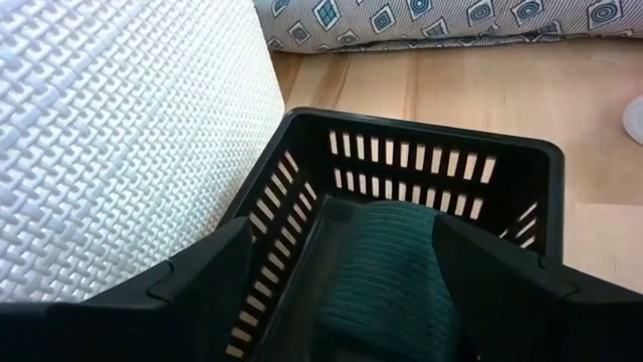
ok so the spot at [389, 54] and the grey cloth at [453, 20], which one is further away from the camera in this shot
the spot at [389, 54]

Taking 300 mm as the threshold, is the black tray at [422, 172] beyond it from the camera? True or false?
false

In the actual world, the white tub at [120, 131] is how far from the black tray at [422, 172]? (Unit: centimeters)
~12.5 cm

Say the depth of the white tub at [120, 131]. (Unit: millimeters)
~118 mm

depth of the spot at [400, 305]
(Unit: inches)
~4.3 in

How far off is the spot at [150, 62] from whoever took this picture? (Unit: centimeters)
~12.8 cm

